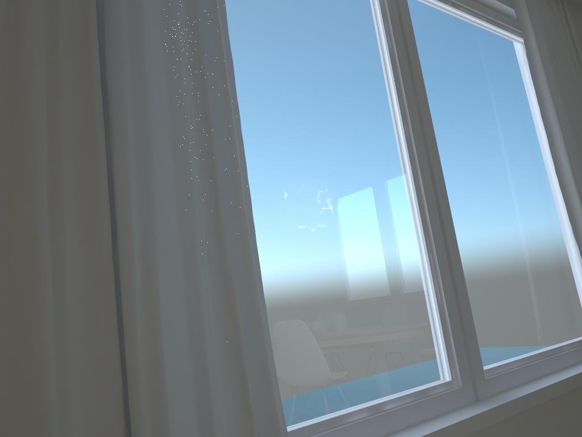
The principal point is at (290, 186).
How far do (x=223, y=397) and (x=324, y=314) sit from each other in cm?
55

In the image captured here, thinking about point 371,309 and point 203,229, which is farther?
point 371,309

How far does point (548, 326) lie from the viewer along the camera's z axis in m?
2.37

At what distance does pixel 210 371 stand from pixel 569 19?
3238 mm

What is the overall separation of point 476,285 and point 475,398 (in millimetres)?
449

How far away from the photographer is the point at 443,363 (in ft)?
6.10

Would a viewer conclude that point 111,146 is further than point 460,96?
No

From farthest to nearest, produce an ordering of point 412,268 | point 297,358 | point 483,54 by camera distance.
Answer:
point 483,54 → point 412,268 → point 297,358

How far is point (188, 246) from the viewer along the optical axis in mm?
1151

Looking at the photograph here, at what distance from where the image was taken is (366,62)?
2071 millimetres

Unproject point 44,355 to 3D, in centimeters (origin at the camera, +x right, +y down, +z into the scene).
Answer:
(-44, 30, 91)

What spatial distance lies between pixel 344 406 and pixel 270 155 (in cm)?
81

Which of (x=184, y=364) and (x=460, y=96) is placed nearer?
(x=184, y=364)

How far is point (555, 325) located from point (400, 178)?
1160 millimetres

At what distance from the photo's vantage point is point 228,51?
1489mm

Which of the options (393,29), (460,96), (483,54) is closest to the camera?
(393,29)

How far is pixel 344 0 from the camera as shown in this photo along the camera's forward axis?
2.09m

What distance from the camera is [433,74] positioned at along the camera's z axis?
2361 mm

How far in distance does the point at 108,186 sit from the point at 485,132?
1.95 m

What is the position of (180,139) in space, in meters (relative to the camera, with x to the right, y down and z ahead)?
(-0.27, -0.11, 1.22)

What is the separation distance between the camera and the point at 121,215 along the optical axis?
1073 mm

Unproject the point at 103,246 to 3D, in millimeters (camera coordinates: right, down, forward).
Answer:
(-389, 123, 1045)

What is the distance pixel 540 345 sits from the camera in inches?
90.0
